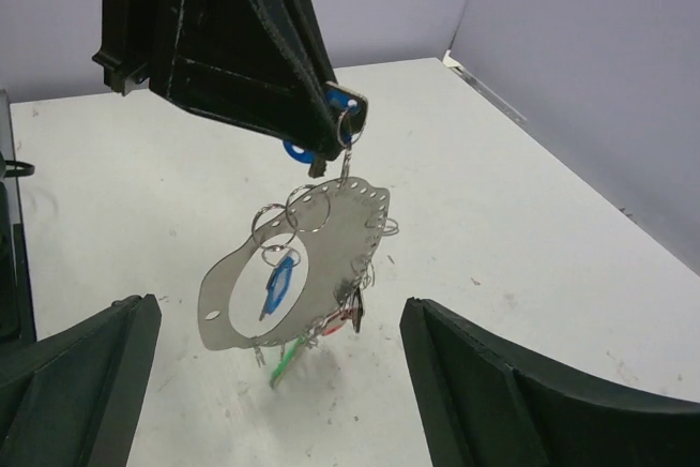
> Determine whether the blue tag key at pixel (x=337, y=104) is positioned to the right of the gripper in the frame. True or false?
true
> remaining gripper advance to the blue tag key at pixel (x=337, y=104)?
0.092 metres
